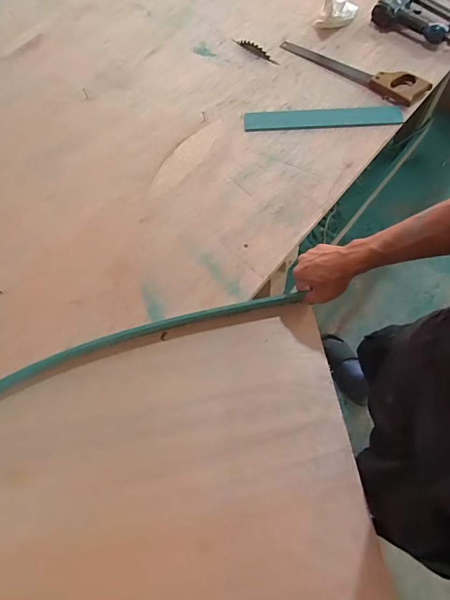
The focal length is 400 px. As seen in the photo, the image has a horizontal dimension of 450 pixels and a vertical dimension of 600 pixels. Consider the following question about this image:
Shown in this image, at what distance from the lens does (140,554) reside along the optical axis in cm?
61.4

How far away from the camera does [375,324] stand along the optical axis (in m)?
1.51

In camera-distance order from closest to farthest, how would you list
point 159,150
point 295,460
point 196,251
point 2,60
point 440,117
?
point 295,460, point 196,251, point 159,150, point 2,60, point 440,117

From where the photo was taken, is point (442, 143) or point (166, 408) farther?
point (442, 143)

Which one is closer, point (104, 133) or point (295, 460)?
point (295, 460)

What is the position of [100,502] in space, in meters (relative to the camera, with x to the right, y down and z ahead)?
(-0.175, 0.281, 0.633)

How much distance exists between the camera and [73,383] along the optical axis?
663 millimetres

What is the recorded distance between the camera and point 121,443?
0.65 metres

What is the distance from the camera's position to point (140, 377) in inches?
26.46

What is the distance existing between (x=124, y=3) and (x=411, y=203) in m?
1.46

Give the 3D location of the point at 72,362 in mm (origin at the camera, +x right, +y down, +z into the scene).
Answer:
(-238, 92, 668)

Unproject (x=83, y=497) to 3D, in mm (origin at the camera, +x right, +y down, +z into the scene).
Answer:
(-200, 274, 635)

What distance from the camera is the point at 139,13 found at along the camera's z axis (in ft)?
3.40

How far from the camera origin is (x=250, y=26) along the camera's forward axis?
3.162 feet

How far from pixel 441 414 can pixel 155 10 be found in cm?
119.2

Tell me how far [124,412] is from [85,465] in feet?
0.28

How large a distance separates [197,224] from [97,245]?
19.9 cm

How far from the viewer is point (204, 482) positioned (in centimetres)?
63.6

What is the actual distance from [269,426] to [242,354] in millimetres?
116

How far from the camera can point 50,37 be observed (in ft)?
3.29

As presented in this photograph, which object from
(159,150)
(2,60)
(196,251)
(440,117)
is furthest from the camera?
(440,117)

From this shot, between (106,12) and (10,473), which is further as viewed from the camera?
(106,12)

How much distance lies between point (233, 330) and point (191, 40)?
2.653ft
